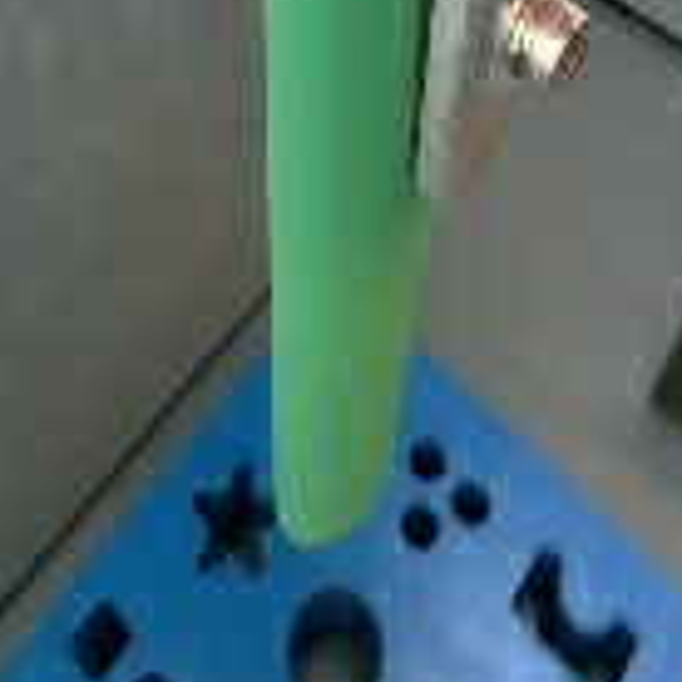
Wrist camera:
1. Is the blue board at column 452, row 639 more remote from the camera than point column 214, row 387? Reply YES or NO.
NO
